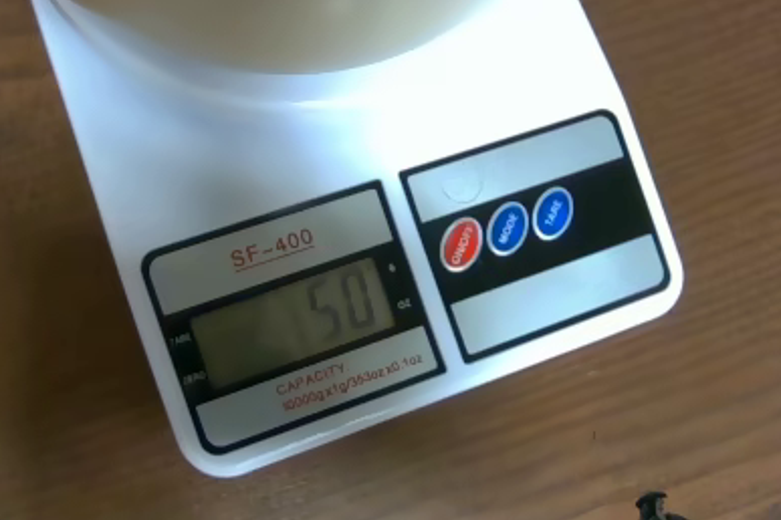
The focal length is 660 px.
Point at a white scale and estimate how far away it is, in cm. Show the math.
Location: (386, 220)
Edge pixels: (105, 231), (605, 57)
Apparent span = √((605 − 105)² + (231 − 57)²) = 529 px
True span ≈ 14.7 cm
Depth = focal length × true span ÷ apparent span = 660 × 14.7 ÷ 529 = 18.3 cm
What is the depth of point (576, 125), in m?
0.184
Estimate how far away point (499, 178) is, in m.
0.180
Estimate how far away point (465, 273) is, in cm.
17.8
